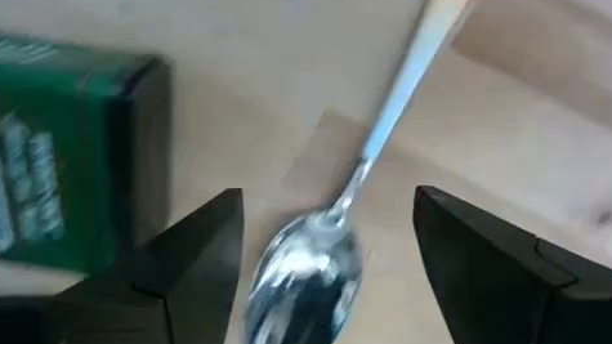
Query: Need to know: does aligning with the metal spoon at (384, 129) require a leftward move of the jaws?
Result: nope
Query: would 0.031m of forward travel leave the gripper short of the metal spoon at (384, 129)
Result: nope
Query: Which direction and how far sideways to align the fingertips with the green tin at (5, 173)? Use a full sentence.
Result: For the fingers to line up with the green tin at (5, 173), the hand should shift 0.080m to the left.
